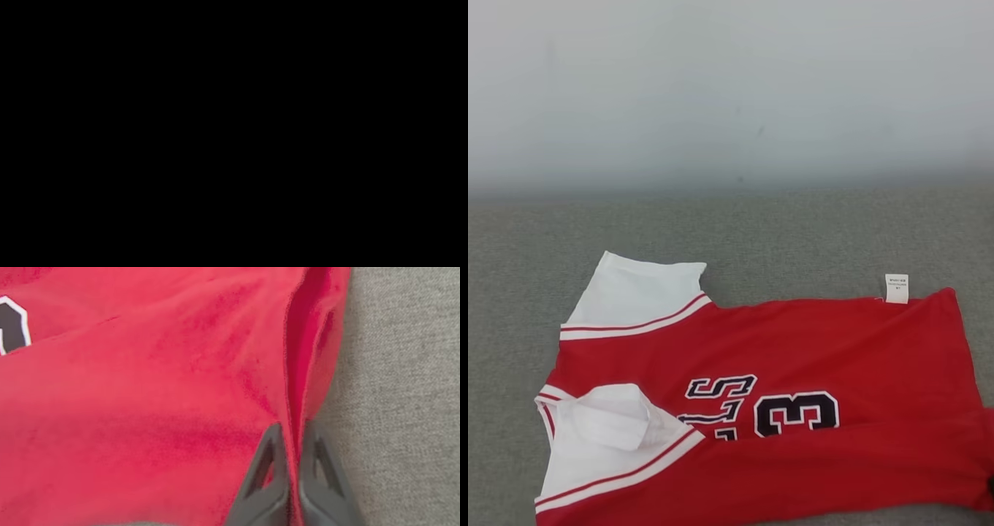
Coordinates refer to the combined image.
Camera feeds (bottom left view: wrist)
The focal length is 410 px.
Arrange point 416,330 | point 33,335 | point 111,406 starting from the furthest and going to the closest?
point 33,335
point 111,406
point 416,330

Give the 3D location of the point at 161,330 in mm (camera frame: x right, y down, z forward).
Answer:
(-25, -25, 165)

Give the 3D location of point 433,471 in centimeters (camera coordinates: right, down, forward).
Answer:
(5.9, 2.2, 11.0)

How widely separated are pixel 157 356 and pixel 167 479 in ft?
0.151

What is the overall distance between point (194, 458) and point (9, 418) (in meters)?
0.078

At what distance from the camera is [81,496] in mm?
159

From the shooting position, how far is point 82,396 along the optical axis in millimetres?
162

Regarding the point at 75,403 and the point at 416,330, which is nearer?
the point at 416,330

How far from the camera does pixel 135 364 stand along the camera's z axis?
16.3 cm

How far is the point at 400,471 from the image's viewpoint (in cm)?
11.4

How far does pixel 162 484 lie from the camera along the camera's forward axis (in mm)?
145

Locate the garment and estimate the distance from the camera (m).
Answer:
(107, 375), 0.165 m

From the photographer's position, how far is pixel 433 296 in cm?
13.7

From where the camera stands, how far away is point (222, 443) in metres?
0.140

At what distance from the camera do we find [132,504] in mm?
148

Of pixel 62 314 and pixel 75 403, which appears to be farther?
pixel 62 314

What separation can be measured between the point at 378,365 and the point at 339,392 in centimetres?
1.6

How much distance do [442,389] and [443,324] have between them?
0.025 meters
